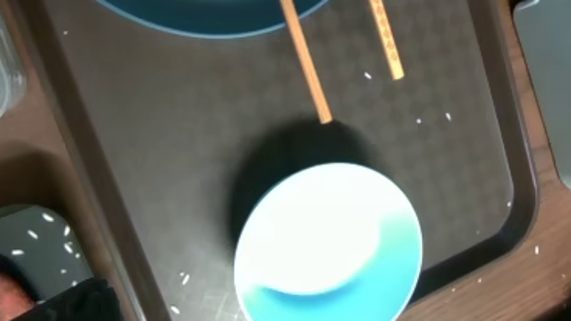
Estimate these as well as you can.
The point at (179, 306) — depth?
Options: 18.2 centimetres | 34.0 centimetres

34.0 centimetres

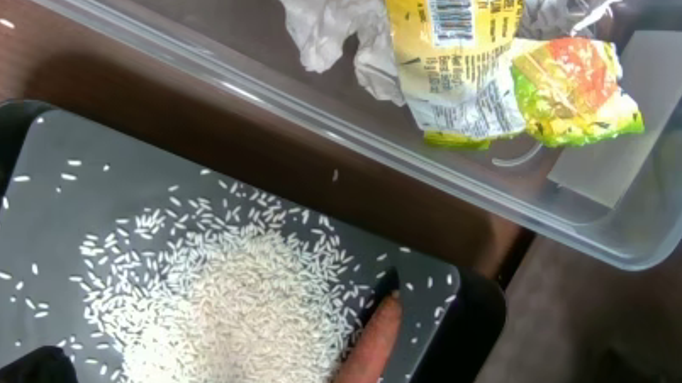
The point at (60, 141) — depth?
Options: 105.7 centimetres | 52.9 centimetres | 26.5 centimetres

26.5 centimetres

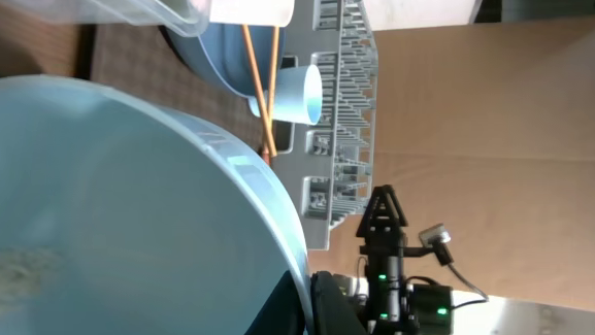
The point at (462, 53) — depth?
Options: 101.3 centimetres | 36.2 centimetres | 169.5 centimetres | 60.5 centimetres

101.3 centimetres

